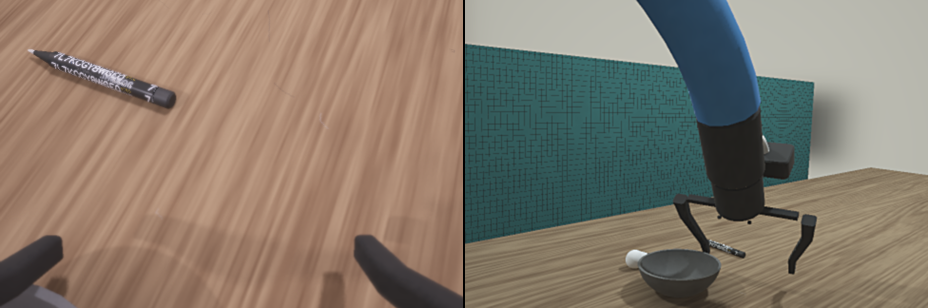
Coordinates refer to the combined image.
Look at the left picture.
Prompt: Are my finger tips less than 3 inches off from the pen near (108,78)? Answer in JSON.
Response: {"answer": false}

